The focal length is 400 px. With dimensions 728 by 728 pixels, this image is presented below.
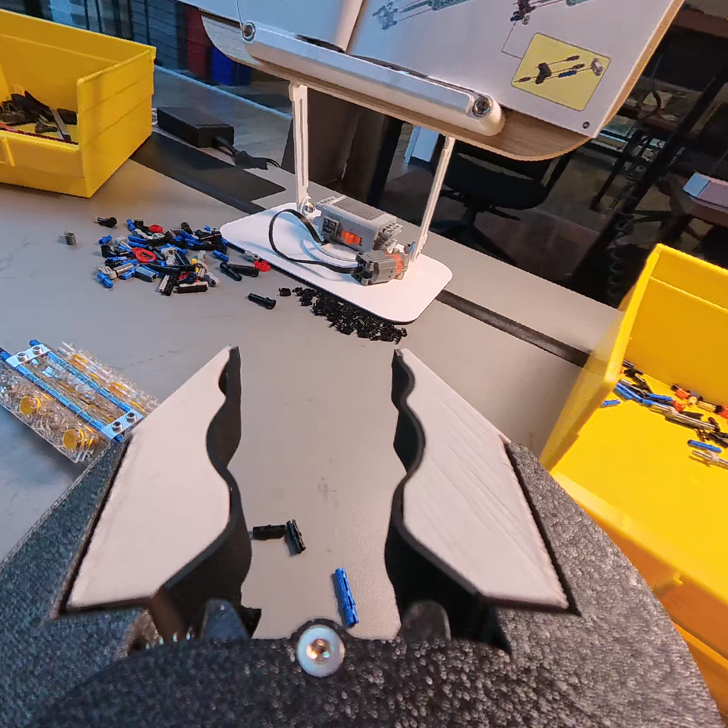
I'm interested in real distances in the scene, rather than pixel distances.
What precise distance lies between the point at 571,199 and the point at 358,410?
445.3cm

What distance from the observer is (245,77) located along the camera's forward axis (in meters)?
4.61

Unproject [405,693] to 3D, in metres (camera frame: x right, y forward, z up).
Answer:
(0.005, 0.046, -0.040)

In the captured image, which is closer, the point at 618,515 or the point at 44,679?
the point at 44,679

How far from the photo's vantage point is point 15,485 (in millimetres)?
167

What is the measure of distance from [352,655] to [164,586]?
0.03m

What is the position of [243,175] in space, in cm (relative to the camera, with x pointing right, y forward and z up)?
(-17.4, 56.3, 25.9)

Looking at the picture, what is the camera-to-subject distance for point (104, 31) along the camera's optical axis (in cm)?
446.0

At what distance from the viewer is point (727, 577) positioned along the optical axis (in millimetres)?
245

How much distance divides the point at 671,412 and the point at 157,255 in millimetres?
454

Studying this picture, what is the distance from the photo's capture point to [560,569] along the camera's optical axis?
0.07 metres

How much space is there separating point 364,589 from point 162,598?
14.8 cm

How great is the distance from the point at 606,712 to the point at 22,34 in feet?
2.63

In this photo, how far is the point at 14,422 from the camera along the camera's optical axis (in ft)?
0.63

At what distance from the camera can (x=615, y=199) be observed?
4.06 meters

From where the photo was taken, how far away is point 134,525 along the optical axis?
0.217 feet

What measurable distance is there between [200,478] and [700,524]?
322mm

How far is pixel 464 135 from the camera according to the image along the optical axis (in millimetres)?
311

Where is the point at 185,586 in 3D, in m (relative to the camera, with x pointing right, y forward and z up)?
(-0.029, 0.058, -0.036)
